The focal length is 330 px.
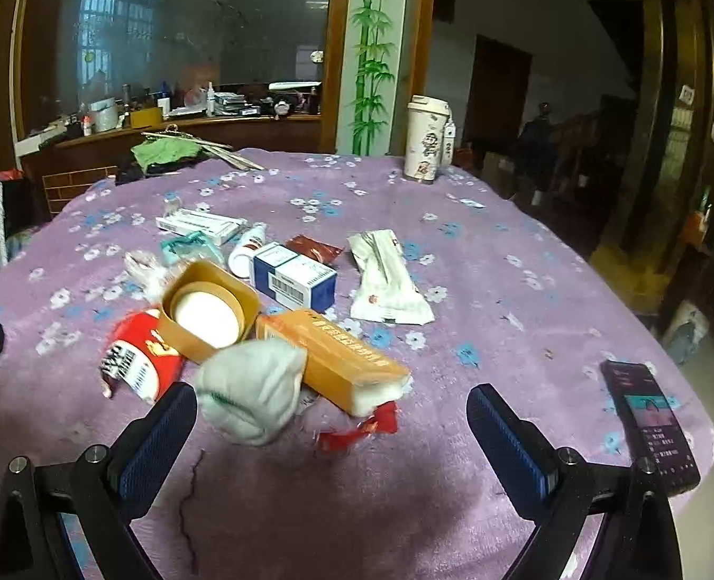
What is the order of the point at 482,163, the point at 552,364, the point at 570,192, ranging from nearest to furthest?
the point at 552,364 < the point at 570,192 < the point at 482,163

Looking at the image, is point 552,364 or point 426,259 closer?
point 552,364

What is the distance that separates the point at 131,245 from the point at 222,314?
0.225 m

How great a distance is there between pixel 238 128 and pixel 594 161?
3.024 metres

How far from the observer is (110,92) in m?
0.756

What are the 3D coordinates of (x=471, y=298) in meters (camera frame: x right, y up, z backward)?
(0.118, -0.009, -0.320)

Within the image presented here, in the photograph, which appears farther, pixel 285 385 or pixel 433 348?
pixel 433 348

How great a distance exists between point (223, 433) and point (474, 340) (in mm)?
210

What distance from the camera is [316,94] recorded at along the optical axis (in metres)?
0.831

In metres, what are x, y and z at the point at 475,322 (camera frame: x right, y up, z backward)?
(0.111, -0.030, -0.288)

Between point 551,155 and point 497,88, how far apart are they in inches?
76.56

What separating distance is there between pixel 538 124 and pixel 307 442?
3124 millimetres

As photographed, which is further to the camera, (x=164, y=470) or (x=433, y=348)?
(x=433, y=348)

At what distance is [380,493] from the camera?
6.12 inches

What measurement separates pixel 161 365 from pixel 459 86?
15.174ft

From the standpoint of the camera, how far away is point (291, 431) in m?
0.183

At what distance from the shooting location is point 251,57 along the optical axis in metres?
0.812

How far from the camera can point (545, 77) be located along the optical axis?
3.434m

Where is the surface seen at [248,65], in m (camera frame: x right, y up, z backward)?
(-0.335, 0.733, -0.826)

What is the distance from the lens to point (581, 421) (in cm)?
20.3

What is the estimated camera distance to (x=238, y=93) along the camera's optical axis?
825mm

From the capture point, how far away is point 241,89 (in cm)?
83.1

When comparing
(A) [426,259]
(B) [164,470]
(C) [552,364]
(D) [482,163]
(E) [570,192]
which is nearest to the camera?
(B) [164,470]
